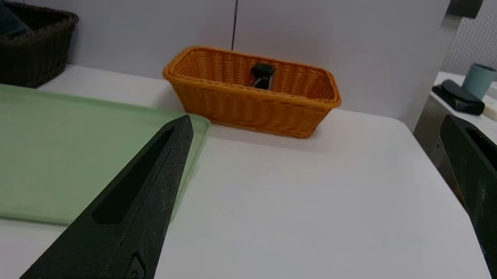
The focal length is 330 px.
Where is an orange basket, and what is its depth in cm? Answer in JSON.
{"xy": [245, 102], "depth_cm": 52.3}
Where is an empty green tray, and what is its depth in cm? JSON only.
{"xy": [38, 147], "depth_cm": 41.9}
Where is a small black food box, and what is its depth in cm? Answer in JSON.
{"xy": [262, 76], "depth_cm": 58.7}
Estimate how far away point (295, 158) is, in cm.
51.7
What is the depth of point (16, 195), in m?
0.348
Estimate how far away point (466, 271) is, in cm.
37.5
